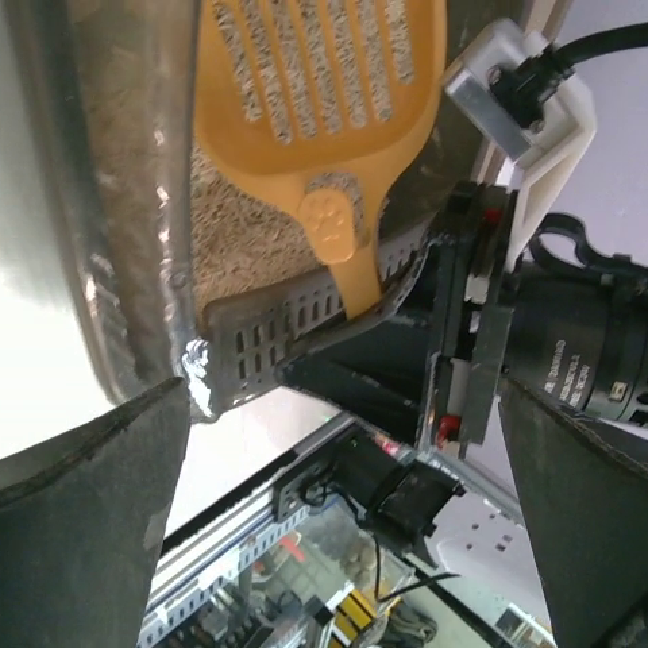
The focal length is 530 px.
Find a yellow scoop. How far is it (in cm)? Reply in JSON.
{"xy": [317, 91], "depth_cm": 19.5}
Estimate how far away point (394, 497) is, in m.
0.511
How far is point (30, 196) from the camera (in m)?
0.203
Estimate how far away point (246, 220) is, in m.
0.274
